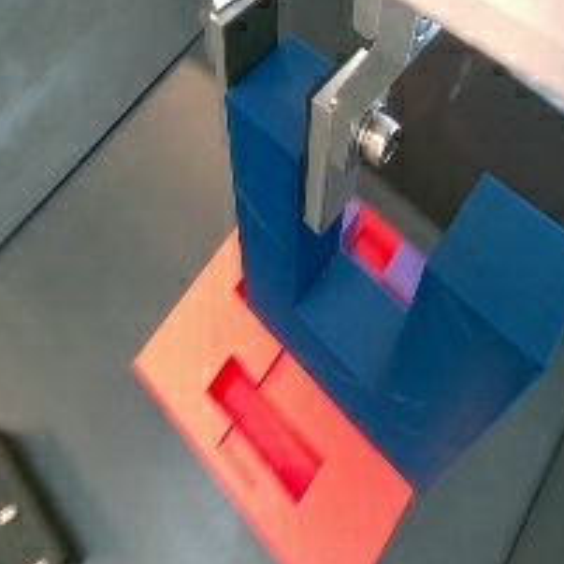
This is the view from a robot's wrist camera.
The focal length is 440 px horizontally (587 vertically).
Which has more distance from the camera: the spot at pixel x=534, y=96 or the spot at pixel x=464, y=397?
spot at pixel x=534, y=96
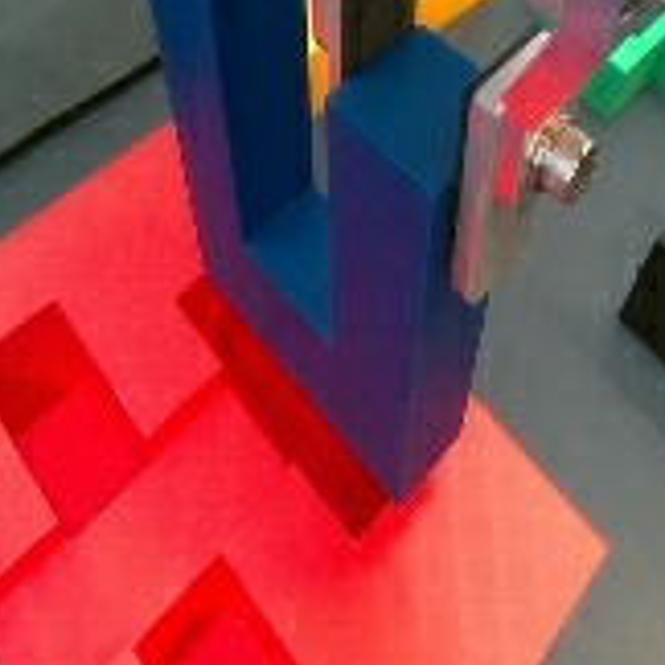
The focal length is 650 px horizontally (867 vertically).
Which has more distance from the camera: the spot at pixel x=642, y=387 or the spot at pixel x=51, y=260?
spot at pixel x=642, y=387
